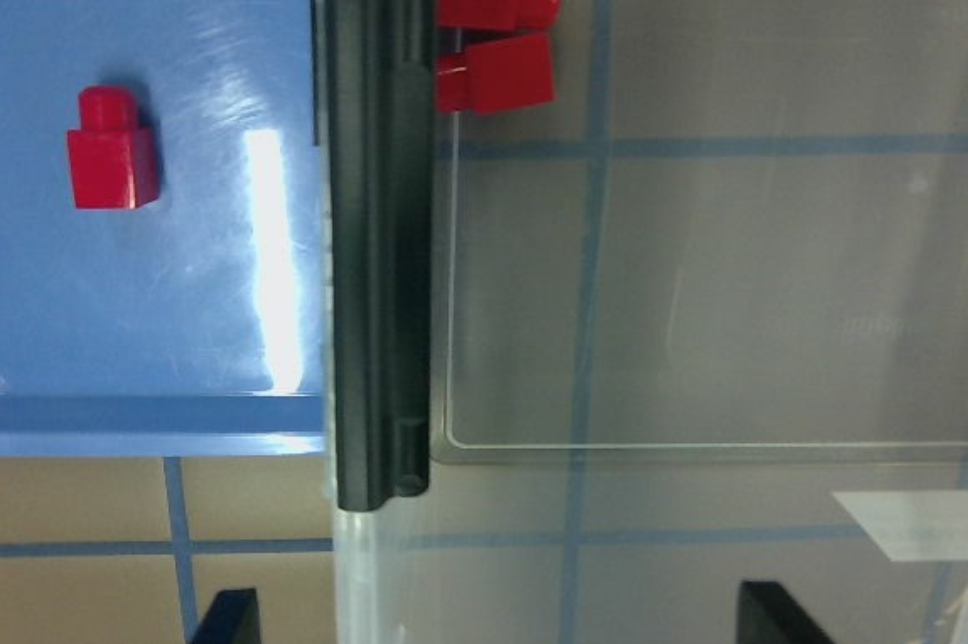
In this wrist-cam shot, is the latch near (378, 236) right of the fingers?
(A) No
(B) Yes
(A)
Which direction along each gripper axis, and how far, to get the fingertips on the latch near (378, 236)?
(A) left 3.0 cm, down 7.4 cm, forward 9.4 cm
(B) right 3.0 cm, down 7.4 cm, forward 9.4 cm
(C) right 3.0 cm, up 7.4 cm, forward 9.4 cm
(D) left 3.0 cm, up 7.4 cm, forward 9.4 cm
(D)
